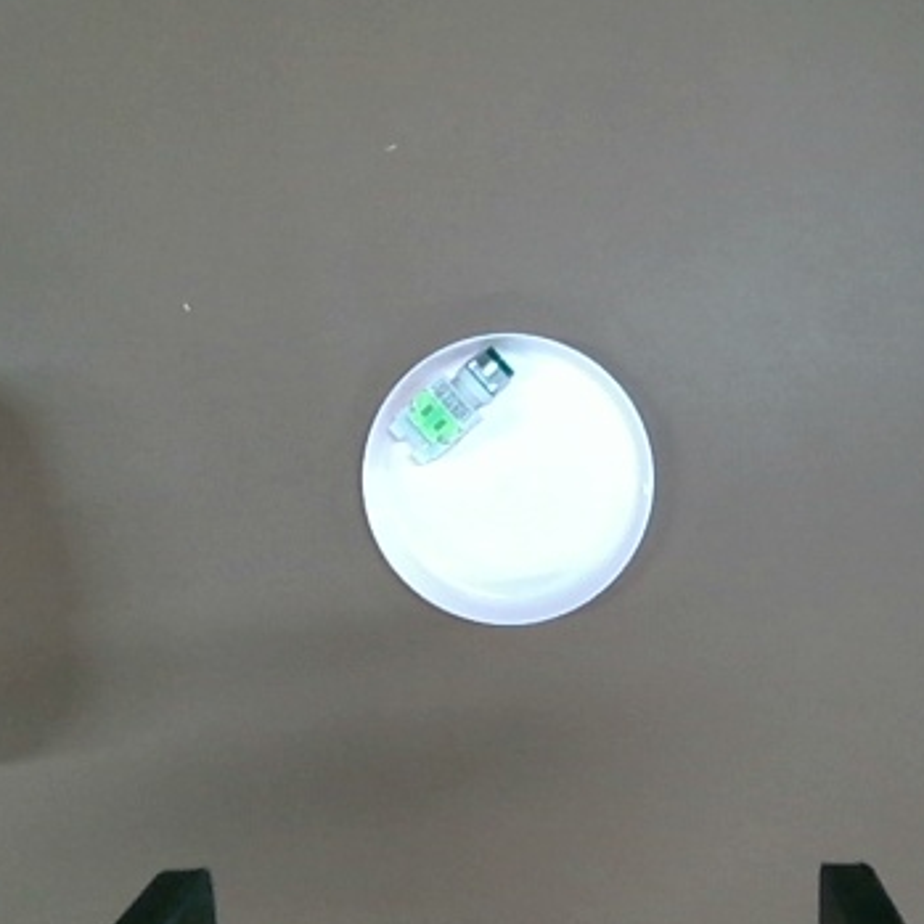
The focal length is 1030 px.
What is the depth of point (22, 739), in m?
0.685
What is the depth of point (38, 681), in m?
0.682
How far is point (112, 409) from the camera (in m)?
0.669
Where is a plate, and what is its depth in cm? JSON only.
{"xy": [522, 520], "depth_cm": 66.7}
